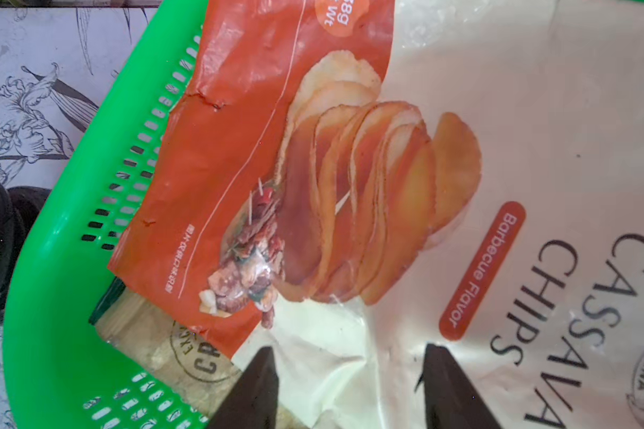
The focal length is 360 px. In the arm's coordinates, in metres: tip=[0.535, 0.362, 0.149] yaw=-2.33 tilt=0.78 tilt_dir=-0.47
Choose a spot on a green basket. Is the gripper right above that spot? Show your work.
Green basket: pixel (33, 349)
Going straight down, the gripper lands at: (380, 345)
Offset right in the picture: about -0.162 m
Offset up in the picture: about -0.010 m
Picture right, in the arm's axes = (cos(yaw), sin(yaw)) = (cos(-2.33), sin(-2.33)) = (-0.688, -0.725)
Picture up, in the arm's axes = (-sin(yaw), cos(yaw)) = (0.725, -0.688)
Move = offset right * picture right + offset up * picture up = -0.162 * (-0.688, -0.725) + (-0.010) * (0.725, -0.688) = (0.104, 0.124) m
Target = tip + move = (0.535, 0.362) + (0.104, 0.124) = (0.639, 0.486) m
Length of the move = sqrt(0.104^2 + 0.124^2) = 0.162 m
Lined up (within 0.02 m)? 0.162 >= 0.02, so no
